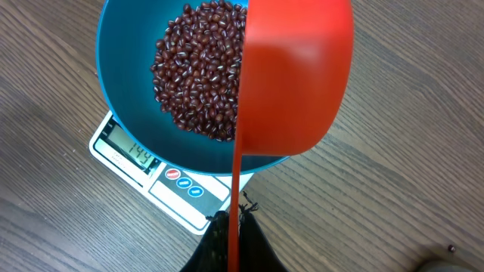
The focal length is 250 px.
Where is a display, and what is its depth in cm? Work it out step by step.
Position in the image: (133, 151)
Edges: (111, 131), (149, 165)
Size in pixels = sqrt((149 - 111)**2 + (165 - 131)**2) = 51 px
Real size ~ 5.1 cm
Depth = focal length * real size / size in pixels = 250 * 5.1 / 51 = 25.0 cm
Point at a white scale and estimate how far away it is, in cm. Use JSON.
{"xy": [190, 195], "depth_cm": 24.3}
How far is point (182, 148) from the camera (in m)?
0.19
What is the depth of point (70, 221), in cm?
26.4
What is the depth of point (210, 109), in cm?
20.5
